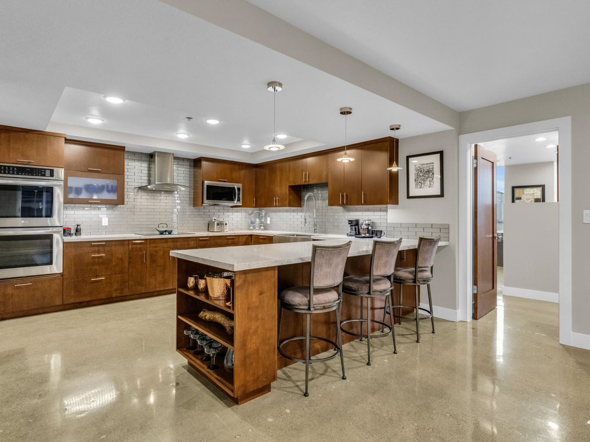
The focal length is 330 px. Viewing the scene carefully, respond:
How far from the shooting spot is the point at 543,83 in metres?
3.16

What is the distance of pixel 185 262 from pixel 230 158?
12.5 ft

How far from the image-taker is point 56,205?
13.5 feet

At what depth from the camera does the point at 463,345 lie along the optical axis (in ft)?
10.5

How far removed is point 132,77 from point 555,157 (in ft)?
23.6

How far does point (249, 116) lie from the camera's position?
11.3ft

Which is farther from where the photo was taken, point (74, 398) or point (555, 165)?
point (555, 165)

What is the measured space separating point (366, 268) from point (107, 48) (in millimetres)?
2775

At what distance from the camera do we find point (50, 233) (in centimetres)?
404

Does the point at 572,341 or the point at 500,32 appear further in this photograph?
the point at 572,341

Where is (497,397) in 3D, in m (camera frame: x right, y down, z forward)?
(1.35, 1.18, 2.28)

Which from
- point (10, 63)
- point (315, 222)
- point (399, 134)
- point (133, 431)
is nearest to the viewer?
point (133, 431)

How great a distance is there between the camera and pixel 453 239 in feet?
13.1

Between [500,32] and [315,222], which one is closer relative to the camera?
[500,32]

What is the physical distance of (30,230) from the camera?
3.90 meters

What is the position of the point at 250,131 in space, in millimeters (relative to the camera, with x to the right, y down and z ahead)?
(-621, -1260, 4658)

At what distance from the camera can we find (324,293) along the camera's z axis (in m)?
2.41

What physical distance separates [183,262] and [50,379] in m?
1.27

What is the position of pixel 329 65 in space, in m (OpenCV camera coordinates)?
(0.25, -1.12, 2.43)

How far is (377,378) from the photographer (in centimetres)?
251

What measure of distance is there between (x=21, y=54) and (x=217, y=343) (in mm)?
2321

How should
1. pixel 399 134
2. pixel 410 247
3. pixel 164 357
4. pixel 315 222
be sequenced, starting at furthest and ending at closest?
pixel 315 222
pixel 399 134
pixel 410 247
pixel 164 357

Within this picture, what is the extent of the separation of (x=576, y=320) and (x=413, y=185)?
210 cm
